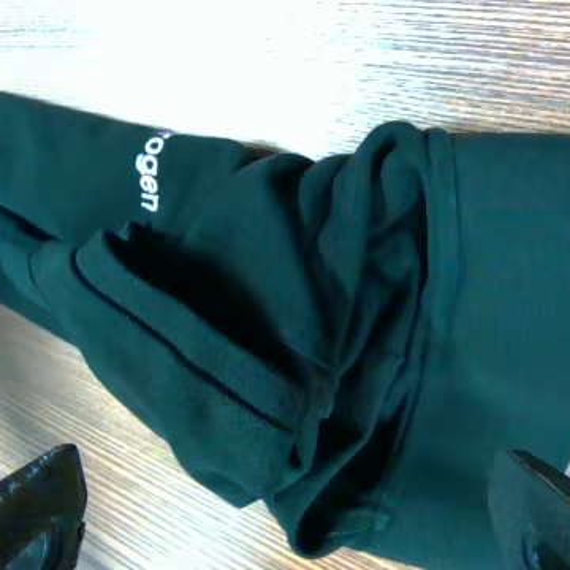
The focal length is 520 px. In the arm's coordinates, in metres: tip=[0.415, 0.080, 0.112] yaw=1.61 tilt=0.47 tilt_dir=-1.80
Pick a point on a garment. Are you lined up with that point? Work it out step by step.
Garment: pixel (341, 314)
Spot straight below the gripper: (428, 302)
Error right in the image ≈ -0.023 m
Error up in the image ≈ 0.000 m
Image right, in the arm's axes = (cos(yaw), sin(yaw)) = (cos(1.61), sin(1.61)) = (-0.039, 0.999)
Image up, in the arm's axes = (-sin(yaw), cos(yaw)) = (-0.999, -0.039)
Move = error right × image right + error up × image up = -0.023 × (-0.039, 0.999) + 0.000 × (-0.999, -0.039) = (0.001, -0.023) m
Goal = tip + move = (0.415, 0.080) + (0.001, -0.023) = (0.416, 0.057) m
Distance to move = √(0.001² + (-0.023)²) = 0.023 m
Lined up (within 0.02 m)? 0.023 ≥ 0.02, so no
